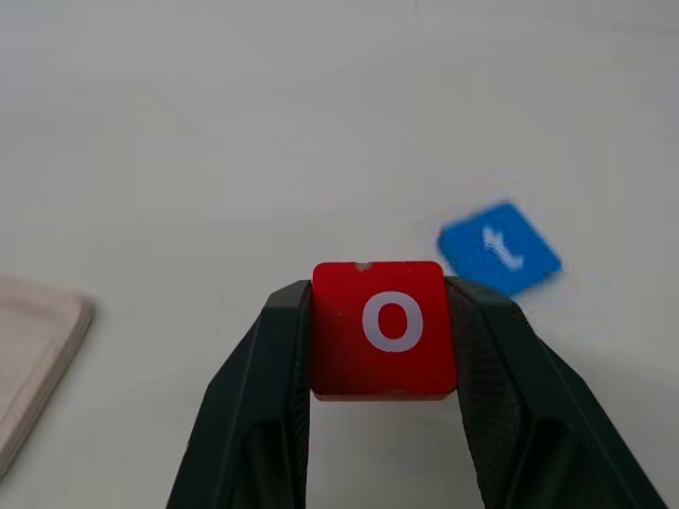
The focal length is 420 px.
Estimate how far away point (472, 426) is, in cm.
7.7
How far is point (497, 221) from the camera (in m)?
0.161
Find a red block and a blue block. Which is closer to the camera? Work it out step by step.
Red block: pixel (380, 317), depth ≈ 9.2 cm
Blue block: pixel (493, 248), depth ≈ 15.5 cm
Compare the depths: 9.2 < 15.5
Closer: red block
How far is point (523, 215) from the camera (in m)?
0.161
